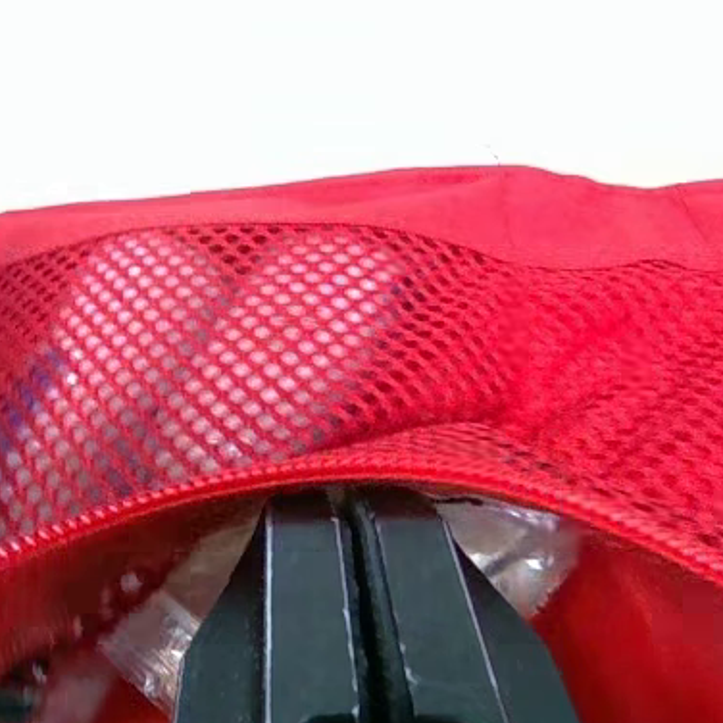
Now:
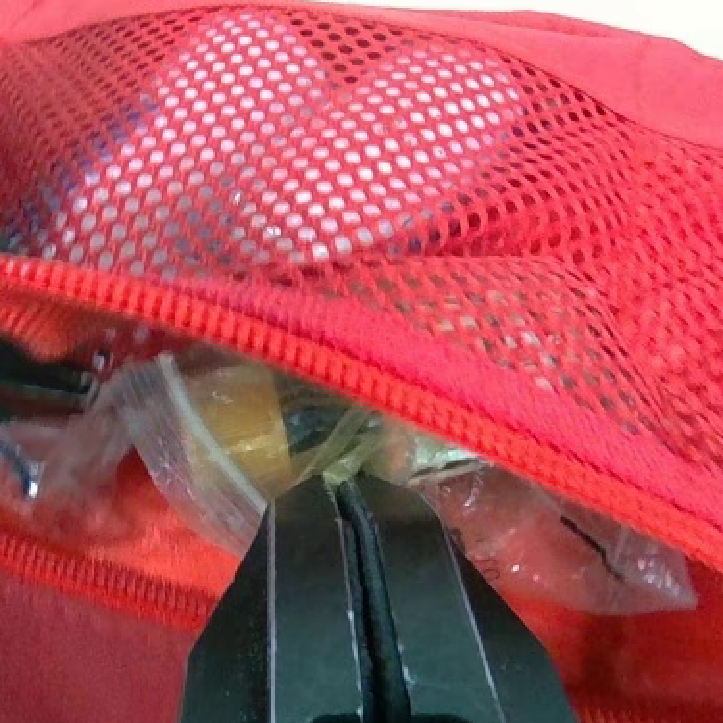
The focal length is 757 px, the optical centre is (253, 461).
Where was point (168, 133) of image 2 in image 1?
[60, 407]
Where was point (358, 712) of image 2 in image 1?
on the gripper
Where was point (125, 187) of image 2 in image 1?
[24, 470]
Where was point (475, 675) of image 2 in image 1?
on the gripper
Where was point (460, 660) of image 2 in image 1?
on the gripper
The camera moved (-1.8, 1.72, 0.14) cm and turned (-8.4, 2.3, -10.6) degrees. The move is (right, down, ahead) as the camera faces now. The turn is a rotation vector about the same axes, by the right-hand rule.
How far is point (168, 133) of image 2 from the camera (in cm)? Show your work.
Same point in image 1: (60, 407)
Lens distortion: small
With the camera's turn undone = (60, 407) rotated by (8.4, -2.3, 10.6) degrees = (46, 254)
Shift in x = 46 − 168 = -122 px
Pixels from centre = 46 − 253 = -207 px
Depth = (focal length × move right − pixels from centre × move ahead) / shift = (757 × (-1.8) − (-207) × 0.14) / (-122) = (-1362.6 − (-28.98)) / (-122) = -1333.62 / (-122) = 10.9 cm
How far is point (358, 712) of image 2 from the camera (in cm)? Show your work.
Same point in image 1: it moves with the camera, so can't triangulate
Depth ≈ 5.7 cm
